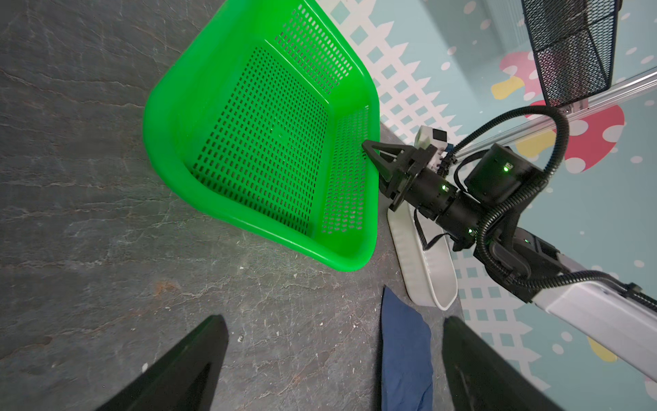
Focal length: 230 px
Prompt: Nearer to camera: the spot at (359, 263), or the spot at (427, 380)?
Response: the spot at (359, 263)

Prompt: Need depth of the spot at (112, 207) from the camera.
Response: around 20.2 centimetres

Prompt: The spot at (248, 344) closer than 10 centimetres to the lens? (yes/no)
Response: no

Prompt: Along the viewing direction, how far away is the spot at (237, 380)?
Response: around 23.3 centimetres

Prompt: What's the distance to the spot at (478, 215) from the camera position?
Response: around 30.1 centimetres

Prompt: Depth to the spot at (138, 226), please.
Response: around 21.1 centimetres

